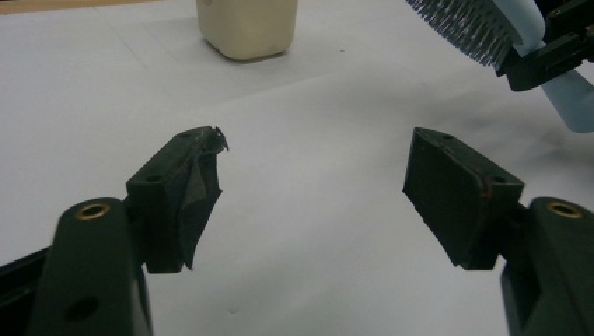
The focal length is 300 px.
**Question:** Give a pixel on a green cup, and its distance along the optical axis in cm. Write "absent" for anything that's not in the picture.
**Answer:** absent

